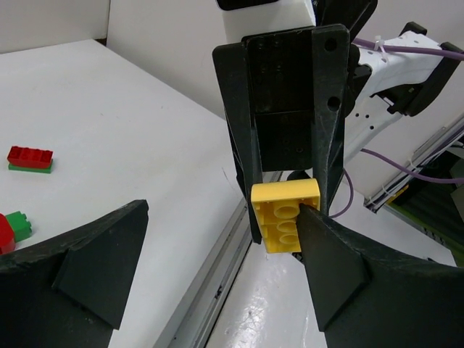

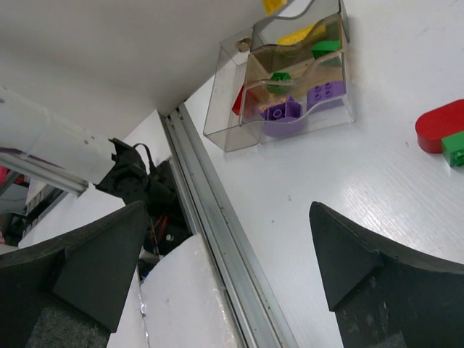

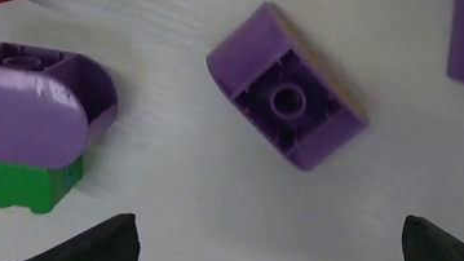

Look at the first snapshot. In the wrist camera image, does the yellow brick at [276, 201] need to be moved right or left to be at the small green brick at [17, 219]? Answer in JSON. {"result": "left"}
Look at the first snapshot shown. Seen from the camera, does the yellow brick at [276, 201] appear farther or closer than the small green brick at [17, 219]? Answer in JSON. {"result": "closer"}
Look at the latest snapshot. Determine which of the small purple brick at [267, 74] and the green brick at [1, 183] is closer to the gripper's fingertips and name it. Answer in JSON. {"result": "small purple brick"}
